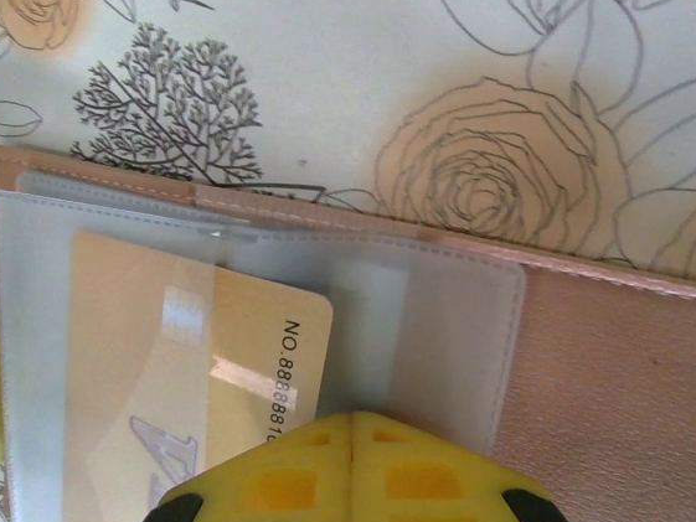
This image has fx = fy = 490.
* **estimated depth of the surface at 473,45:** 0.077 m
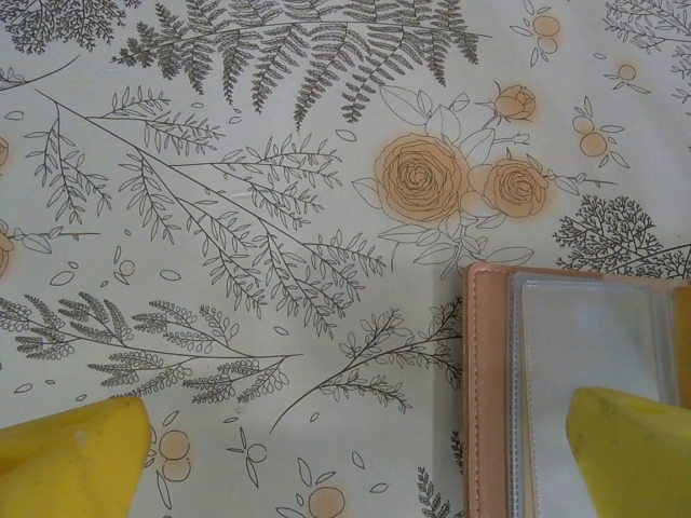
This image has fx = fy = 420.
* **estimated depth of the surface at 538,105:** 0.187 m
